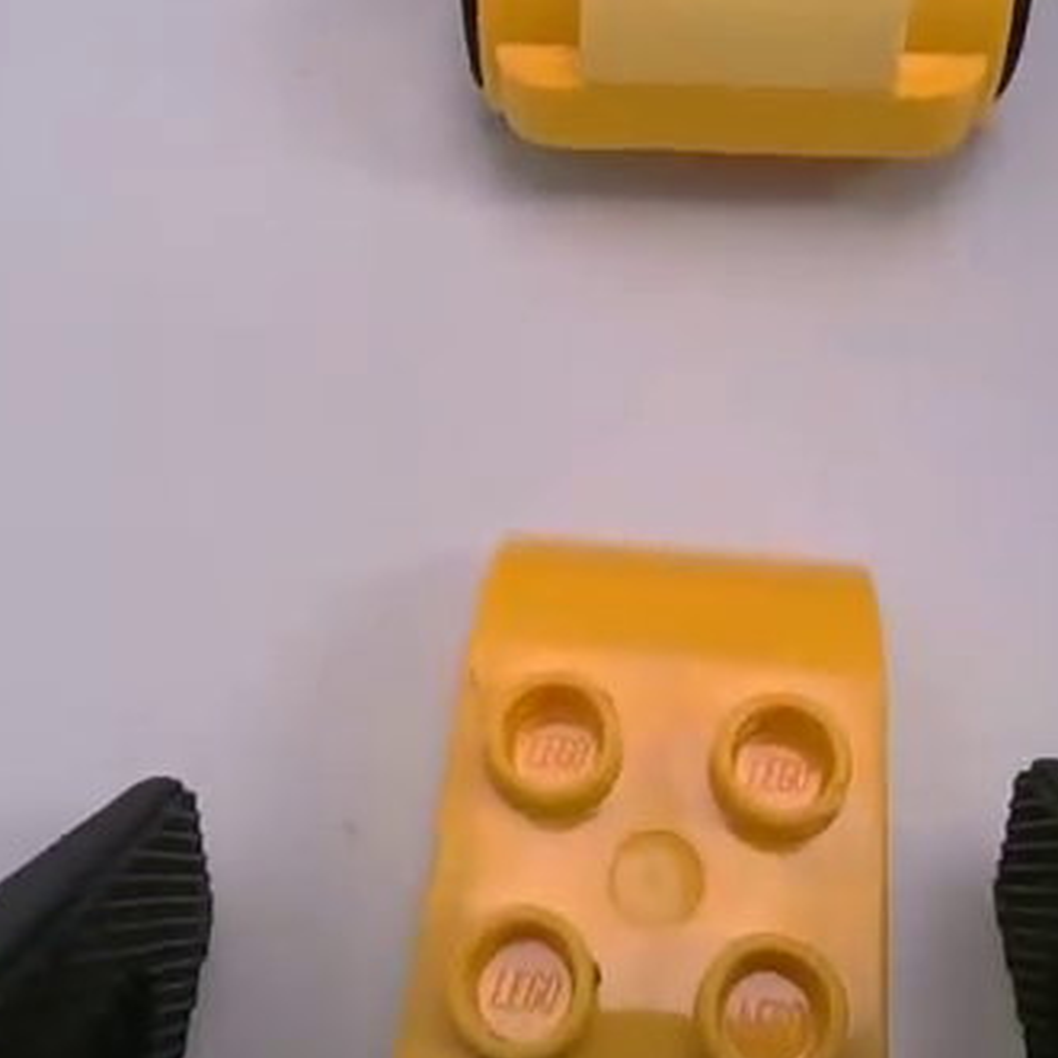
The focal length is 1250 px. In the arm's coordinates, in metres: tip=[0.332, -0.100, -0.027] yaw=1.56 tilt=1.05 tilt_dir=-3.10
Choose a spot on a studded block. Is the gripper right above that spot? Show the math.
Studded block: at (660, 890)
Going straight down, the gripper lands at: (605, 838)
Error right in the picture: about 0.004 m
Error up in the picture: about -0.006 m
Picture right, in the arm's axes = (cos(yaw), sin(yaw)) = (cos(1.56), sin(1.56)) = (0.011, 1.000)
Picture up, in the arm's axes = (-sin(yaw), cos(yaw)) = (-1.000, 0.011)
Move = error right * picture right + error up * picture up = 0.004 * (0.011, 1.000) + (-0.006) * (-1.000, 0.011) = (0.006, 0.004) m
New position = tip + move = (0.332, -0.100) + (0.006, 0.004) = (0.338, -0.096) m
Distance to move = sqrt(0.006^2 + 0.004^2) = 0.007 m
Lined up (within 0.02 m)? 0.007 < 0.02, so yes
